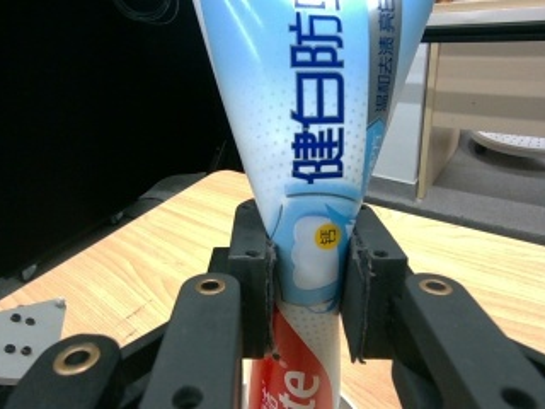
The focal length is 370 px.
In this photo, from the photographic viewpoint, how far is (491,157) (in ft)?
5.905

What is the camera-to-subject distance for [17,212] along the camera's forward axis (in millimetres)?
1302

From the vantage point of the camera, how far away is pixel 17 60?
44.58 inches

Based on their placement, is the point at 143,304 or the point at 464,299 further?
the point at 143,304

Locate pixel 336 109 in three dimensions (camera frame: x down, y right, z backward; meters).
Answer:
(-0.018, 0.012, -0.072)

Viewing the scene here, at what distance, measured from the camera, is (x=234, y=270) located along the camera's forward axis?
0.076 meters

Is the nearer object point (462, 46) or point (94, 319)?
point (94, 319)

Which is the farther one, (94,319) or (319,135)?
(94,319)

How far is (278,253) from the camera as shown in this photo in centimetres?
8.3

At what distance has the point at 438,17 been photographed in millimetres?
1056

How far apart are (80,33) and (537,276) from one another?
56.25 inches

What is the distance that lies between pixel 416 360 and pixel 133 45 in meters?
1.576

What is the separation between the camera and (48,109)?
1.255m

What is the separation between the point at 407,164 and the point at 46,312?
4.998 ft

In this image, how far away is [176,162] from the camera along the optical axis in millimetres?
1778

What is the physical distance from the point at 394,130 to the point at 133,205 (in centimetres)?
118.7

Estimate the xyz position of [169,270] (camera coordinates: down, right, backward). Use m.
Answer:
(0.074, -0.116, -0.414)

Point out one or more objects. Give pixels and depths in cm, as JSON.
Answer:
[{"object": "toothpaste tube", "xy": [315, 154], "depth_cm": 7.4}]
